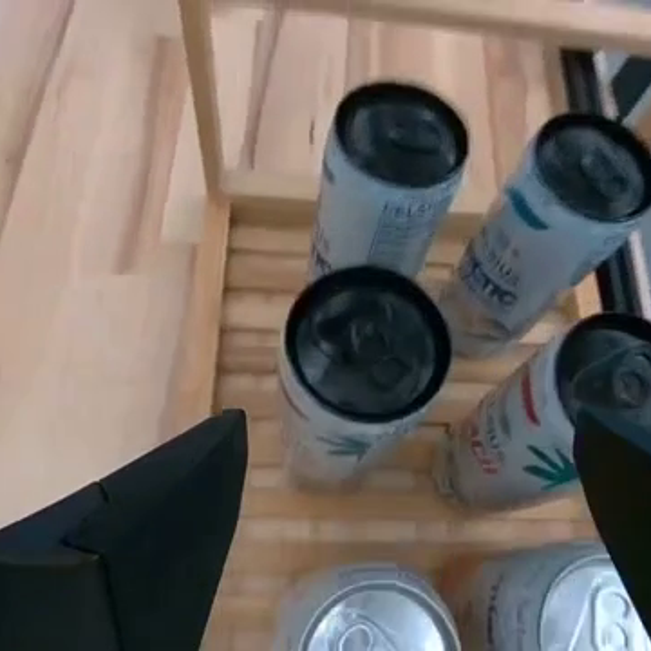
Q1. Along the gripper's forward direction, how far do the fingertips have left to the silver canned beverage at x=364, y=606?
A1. 0.055 m

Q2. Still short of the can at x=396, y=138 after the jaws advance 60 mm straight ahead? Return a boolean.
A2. True

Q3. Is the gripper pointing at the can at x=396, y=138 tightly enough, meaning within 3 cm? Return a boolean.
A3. False

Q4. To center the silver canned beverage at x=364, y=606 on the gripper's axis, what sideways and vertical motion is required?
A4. Left 0.010 m, then down 0.099 m

